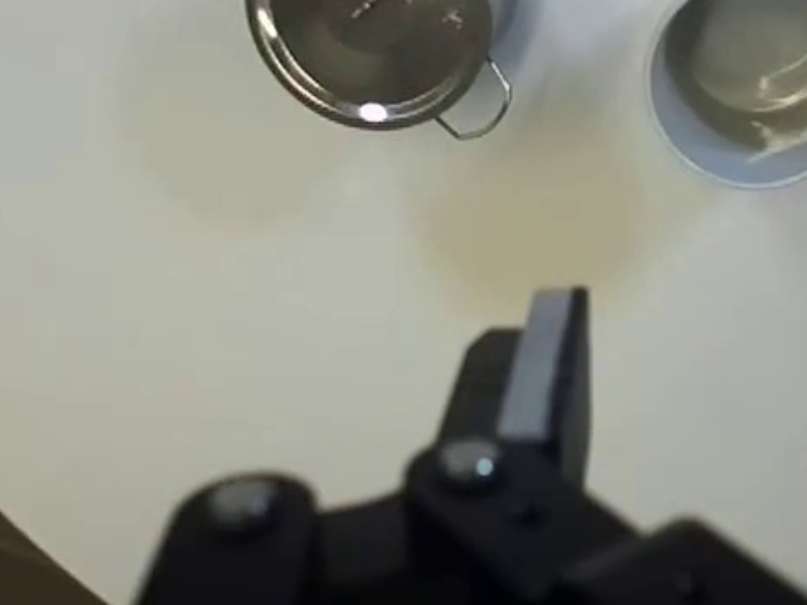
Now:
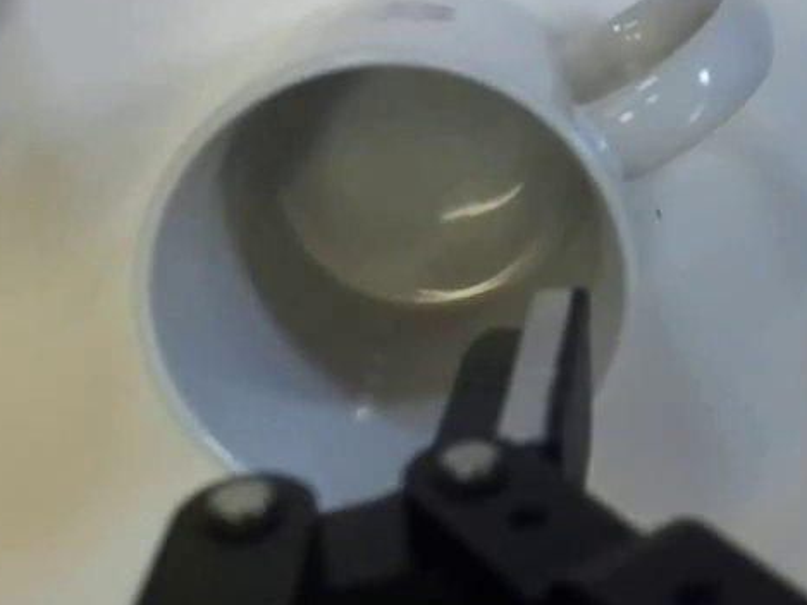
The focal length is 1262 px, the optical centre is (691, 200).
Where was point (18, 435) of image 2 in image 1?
[592, 228]
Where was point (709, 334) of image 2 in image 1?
out of view
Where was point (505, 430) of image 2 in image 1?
on the gripper
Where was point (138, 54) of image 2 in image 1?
[605, 14]
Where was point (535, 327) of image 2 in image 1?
on the gripper
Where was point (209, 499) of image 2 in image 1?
on the gripper
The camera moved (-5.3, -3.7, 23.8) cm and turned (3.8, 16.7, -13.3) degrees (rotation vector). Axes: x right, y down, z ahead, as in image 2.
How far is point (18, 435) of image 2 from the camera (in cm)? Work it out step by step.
Match in image 1: (592, 228)
Lens distortion: small
Corrected for the turn = (592, 228) rotated by (-3.8, -16.7, 13.3) degrees = (190, 247)
Disparity in y = 247 - 435 = -188 px
Pixels from centre = 247 - 200 = 47 px
Depth = (focal length * move down - pixels from centre * move ahead) / disparity = (1262 * (-3.7) - 47 * 23.8) / (-188) = (-4669.4 - 1118.6) / (-188) = -5788 / (-188) = 30.8 cm
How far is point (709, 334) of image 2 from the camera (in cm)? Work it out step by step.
Match in image 1: out of view, so can't triangulate
Depth ~ 31.4 cm
